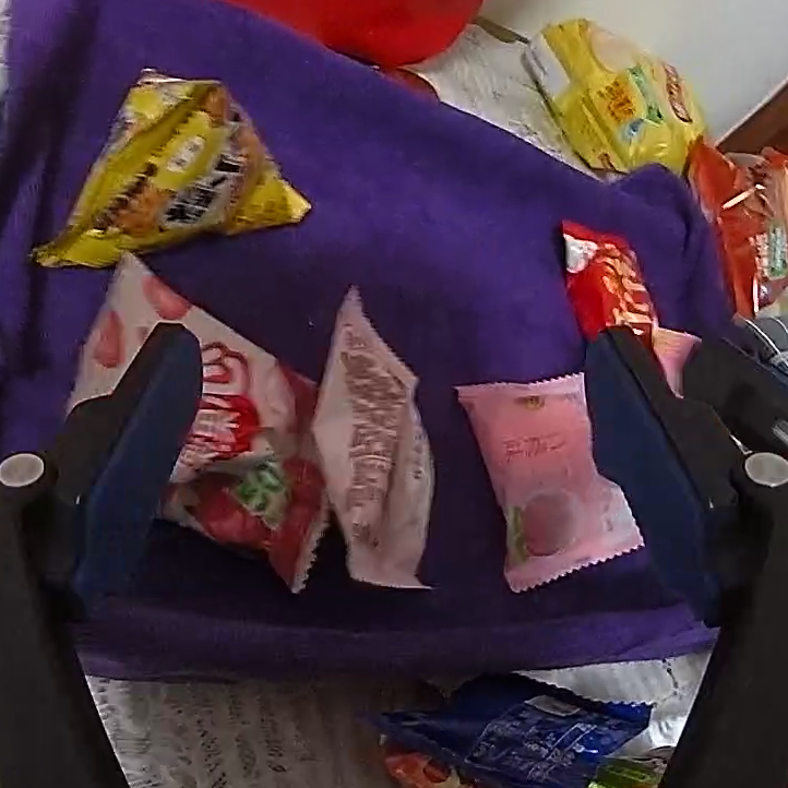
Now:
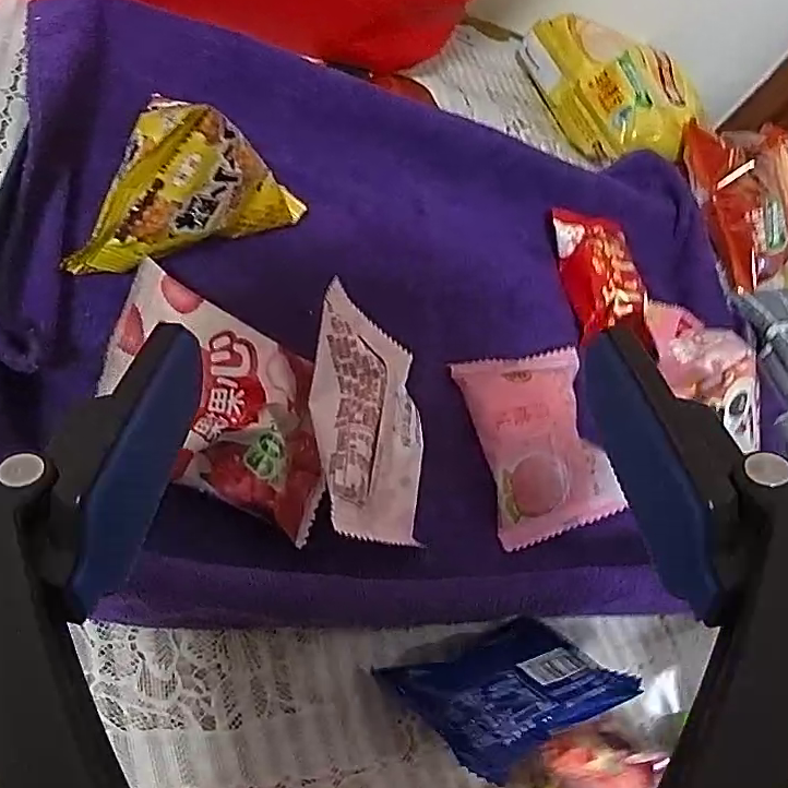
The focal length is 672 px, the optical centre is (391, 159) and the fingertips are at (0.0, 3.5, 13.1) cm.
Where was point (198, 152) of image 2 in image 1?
[200, 134]
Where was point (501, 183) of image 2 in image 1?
[513, 191]
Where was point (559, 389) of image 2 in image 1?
[573, 417]
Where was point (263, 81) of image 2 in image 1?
[269, 62]
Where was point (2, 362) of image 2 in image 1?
out of view
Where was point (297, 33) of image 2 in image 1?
[303, 15]
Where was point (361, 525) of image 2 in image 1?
[373, 568]
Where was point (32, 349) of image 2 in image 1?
out of view
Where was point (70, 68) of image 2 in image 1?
[57, 32]
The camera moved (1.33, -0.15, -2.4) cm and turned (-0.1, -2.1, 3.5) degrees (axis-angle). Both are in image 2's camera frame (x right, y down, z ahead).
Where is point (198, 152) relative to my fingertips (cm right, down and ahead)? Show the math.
In image 1: (200, 134)
Lens distortion: small
Without the rotation = (200, 134) rotated by (0.1, 2.1, -3.5) degrees = (225, 144)
Shift in x = 225 − 198 = 27 px
Pixels from centre = 225 − 391 = -166 px
Depth = (focal length × move right − pixels from centre × move ahead) / shift = (672 × 1.33 − (-166) × (-2.4)) / 27 = (893.76 − 398.4) / 27 = 495.36 / 27 = 18.3 cm
Right of the camera ≈ -5.5 cm
Down from the camera ≈ -0.2 cm
Offset = (right, down, depth) − fingertips = (-5.5, -0.2, 18.3) − (0.0, 3.5, 13.1) = (-5.5, -3.7, 5.2) cm
Would the fingertips close on that exact spot? no
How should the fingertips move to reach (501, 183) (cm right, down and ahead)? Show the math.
In image 1: (513, 191)
Lens distortion: small
Without the rotation = (513, 191) rotated by (0.1, 2.1, -3.5) degrees = (540, 182)
Shift in x = 540 − 501 = 39 px
Pixels from centre = 540 − 391 = 149 px
Depth = (focal length × move right − pixels from centre × move ahead) / shift = (672 × 1.33 − 149 × (-2.4)) / 39 = (893.76 − (-357.6)) / 39 = 1251.36 / 39 = 32.1 cm
Right of the camera = (x − centre x) × depth / focal length = (501 − 391) × 32.1 / 672 = 5.3 cm
Down from the camera = (y − centre y) × depth / focal length = (183 − 159) × 32.1 / 672 = 1.1 cm
Offset = (right, down, depth) − fingertips = (5.3, 1.1, 32.1) − (0.0, 3.5, 13.1) = (5.3, -2.4, 19.0) cm
Would the fingertips close on that exact spot? no
